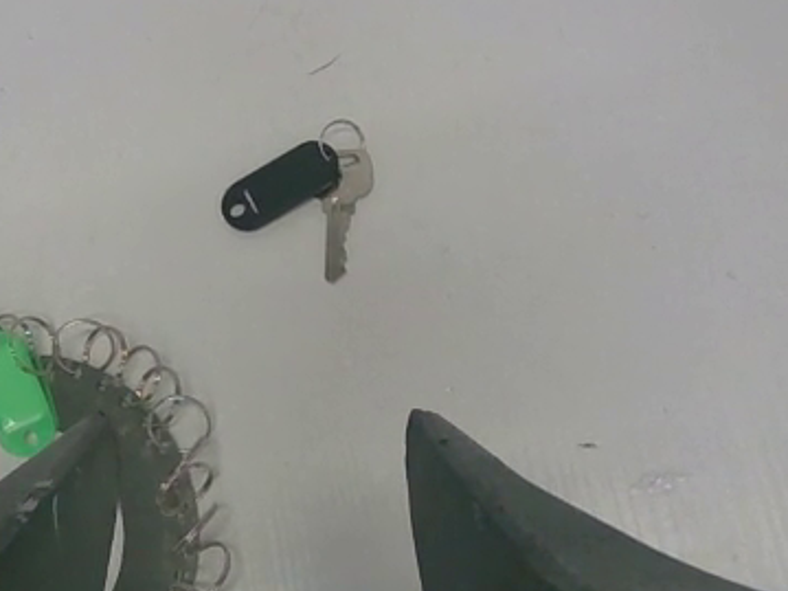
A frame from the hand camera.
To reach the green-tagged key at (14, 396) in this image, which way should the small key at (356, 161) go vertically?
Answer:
down
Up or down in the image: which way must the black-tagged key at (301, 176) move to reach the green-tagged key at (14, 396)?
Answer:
down
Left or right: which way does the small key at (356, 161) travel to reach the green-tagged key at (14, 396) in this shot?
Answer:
left
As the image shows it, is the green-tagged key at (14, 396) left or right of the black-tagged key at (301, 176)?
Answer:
left
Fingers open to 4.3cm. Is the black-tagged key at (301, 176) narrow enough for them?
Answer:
yep
